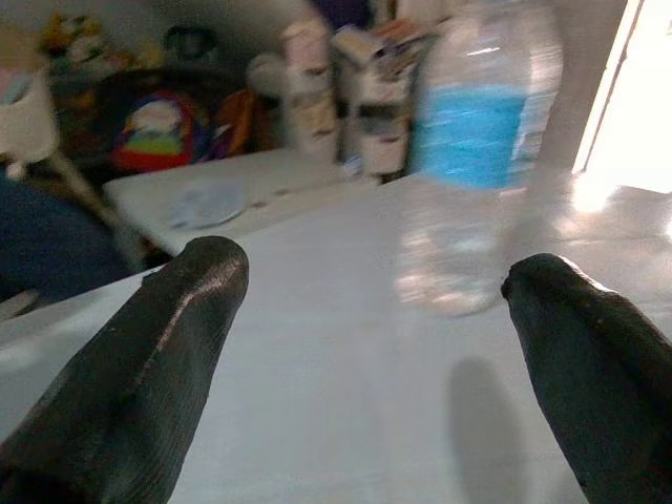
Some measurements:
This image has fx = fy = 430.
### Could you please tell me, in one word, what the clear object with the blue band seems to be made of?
Plastic

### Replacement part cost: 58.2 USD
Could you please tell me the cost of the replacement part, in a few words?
58.2 USD

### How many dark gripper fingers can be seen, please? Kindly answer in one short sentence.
There are two dark gripper fingers.

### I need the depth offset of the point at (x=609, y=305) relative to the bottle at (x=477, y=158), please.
-14.1 centimeters.

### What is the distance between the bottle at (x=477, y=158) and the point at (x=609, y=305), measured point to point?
15.4 centimeters.

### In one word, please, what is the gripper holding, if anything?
Nothing

